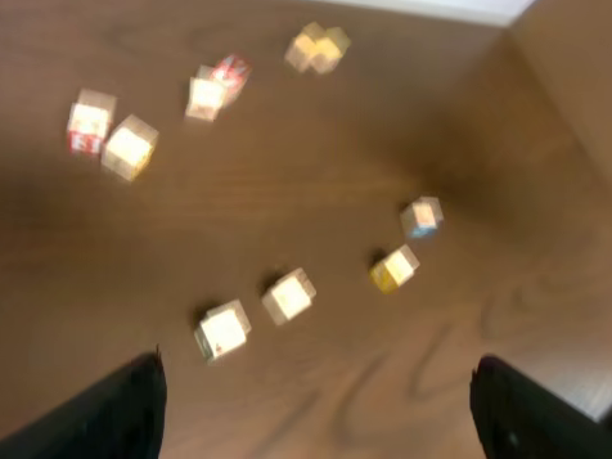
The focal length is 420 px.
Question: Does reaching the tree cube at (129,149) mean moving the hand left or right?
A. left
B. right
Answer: A

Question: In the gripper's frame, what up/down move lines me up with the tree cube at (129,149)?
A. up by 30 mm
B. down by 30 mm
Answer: B

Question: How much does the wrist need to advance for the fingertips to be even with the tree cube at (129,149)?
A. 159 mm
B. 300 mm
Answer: B

